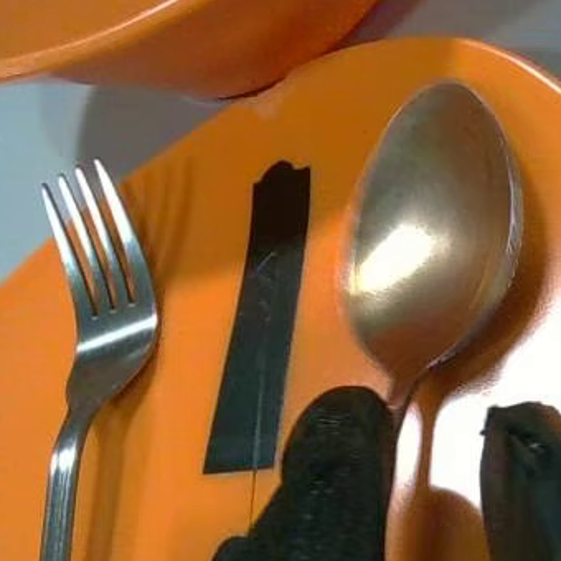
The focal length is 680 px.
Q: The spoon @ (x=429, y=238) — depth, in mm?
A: 112 millimetres.
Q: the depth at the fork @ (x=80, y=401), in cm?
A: 15.5 centimetres.
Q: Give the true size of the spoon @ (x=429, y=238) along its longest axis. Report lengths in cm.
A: 5.2 centimetres.
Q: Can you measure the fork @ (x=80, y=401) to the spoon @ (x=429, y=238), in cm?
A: 9.3 centimetres.
